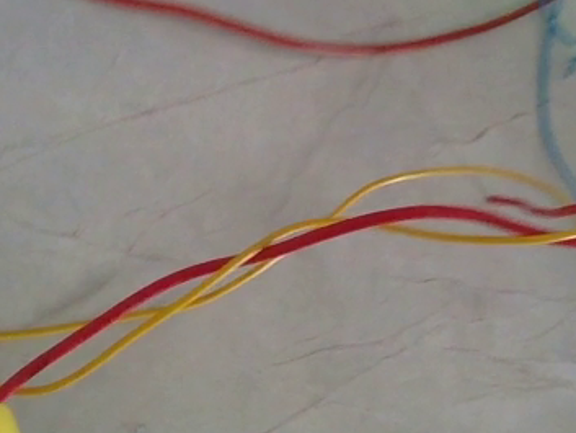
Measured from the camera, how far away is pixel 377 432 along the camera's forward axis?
20.8 cm

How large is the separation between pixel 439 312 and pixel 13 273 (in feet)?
0.45

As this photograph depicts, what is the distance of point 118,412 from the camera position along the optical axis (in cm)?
17.3

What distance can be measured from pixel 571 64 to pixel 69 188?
21.2 cm

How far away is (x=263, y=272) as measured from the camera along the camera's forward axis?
0.19m

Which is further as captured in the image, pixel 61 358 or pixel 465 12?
pixel 465 12

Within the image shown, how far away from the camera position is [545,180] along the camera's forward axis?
0.25 meters

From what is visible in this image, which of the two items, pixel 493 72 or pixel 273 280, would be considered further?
pixel 493 72

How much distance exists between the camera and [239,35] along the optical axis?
19.7 centimetres

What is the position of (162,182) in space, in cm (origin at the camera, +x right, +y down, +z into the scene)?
(-3.5, -1.0, 18.3)

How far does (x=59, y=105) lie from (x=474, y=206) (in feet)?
0.48

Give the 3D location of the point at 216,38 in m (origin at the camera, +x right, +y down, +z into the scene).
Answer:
(-0.021, -0.054, 0.193)

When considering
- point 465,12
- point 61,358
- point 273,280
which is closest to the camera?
point 61,358

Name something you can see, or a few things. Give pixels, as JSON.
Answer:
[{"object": "yellow-orange strand", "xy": [307, 224]}]

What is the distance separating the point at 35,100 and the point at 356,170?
0.10 m

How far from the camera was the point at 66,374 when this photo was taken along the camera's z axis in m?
0.17

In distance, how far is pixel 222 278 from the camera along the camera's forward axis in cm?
18.8

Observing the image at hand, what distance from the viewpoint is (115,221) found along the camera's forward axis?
176 mm
